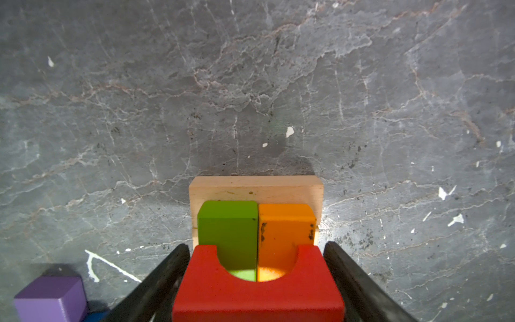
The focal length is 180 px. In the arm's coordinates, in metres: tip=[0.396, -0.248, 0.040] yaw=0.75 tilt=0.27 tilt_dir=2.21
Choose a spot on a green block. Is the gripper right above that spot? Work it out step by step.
Green block: pixel (227, 225)
Spot straight below the gripper: (255, 256)
Offset right in the picture ≈ -0.014 m
Offset up in the picture ≈ 0.019 m
Picture right, in the arm's axes = (cos(yaw), sin(yaw)) = (cos(0.75), sin(0.75)) = (0.732, 0.682)
Picture up, in the arm's axes = (-sin(yaw), cos(yaw)) = (-0.682, 0.732)
Move = offset right × picture right + offset up × picture up = -0.014 × (0.732, 0.682) + 0.019 × (-0.682, 0.732) = (-0.023, 0.004) m
New position = tip + move = (0.396, -0.248) + (-0.023, 0.004) = (0.373, -0.244) m
Length of the move = √((-0.023)² + 0.004²) = 0.023 m
Lined up (within 0.02 m)? 0.023 ≥ 0.02, so no
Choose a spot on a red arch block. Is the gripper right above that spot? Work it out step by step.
Red arch block: pixel (257, 292)
Spot straight below the gripper: (255, 256)
Offset right in the picture ≈ 0.000 m
Offset up in the picture ≈ 0.008 m, ignoring height (the point only appears below the landing spot because of the viewpoint)
Picture right, in the arm's axes = (cos(yaw), sin(yaw)) = (cos(0.75), sin(0.75)) = (0.732, 0.682)
Picture up, in the arm's axes = (-sin(yaw), cos(yaw)) = (-0.682, 0.732)
Move = offset right × picture right + offset up × picture up = 0.000 × (0.732, 0.682) + 0.008 × (-0.682, 0.732) = (-0.005, 0.006) m
New position = tip + move = (0.396, -0.248) + (-0.005, 0.006) = (0.391, -0.242) m
Length of the move = √((-0.005)² + 0.006²) = 0.008 m
Lined up (within 0.02 m)? 0.008 < 0.02, so yes
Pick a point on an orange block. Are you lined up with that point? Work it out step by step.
Orange block: pixel (287, 225)
Spot straight below the gripper: (255, 256)
Offset right in the picture ≈ 0.016 m
Offset up in the picture ≈ 0.018 m
Picture right, in the arm's axes = (cos(yaw), sin(yaw)) = (cos(0.75), sin(0.75)) = (0.732, 0.682)
Picture up, in the arm's axes = (-sin(yaw), cos(yaw)) = (-0.682, 0.732)
Move = offset right × picture right + offset up × picture up = 0.016 × (0.732, 0.682) + 0.018 × (-0.682, 0.732) = (-0.001, 0.024) m
New position = tip + move = (0.396, -0.248) + (-0.001, 0.024) = (0.395, -0.224) m
Length of the move = √((-0.001)² + 0.024²) = 0.024 m
Lined up (within 0.02 m)? 0.024 ≥ 0.02, so no
